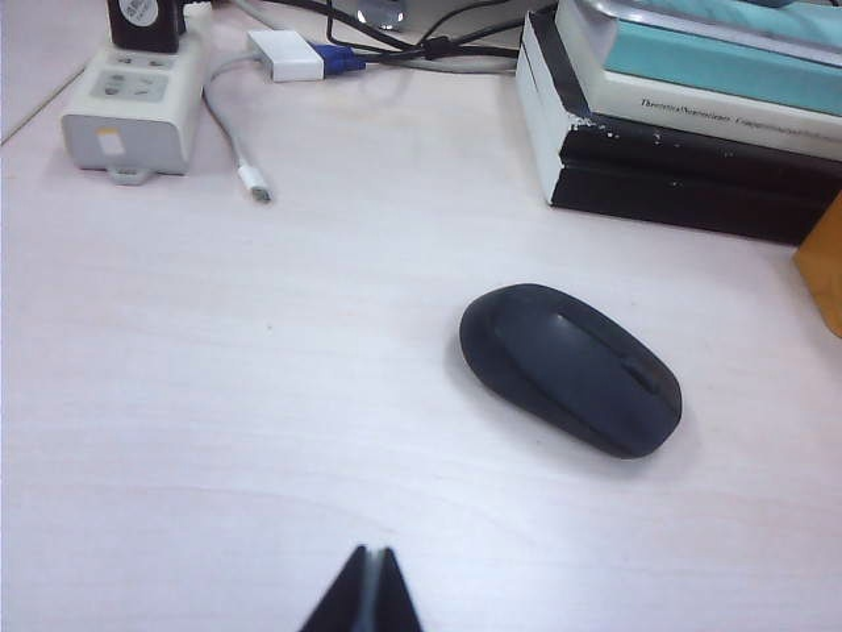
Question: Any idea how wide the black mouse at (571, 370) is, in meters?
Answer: 0.051 m

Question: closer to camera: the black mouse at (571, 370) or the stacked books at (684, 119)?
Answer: the black mouse

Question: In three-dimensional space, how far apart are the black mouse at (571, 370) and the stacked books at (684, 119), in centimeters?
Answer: 21.9 cm

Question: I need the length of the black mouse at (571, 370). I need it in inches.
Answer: 3.7 in

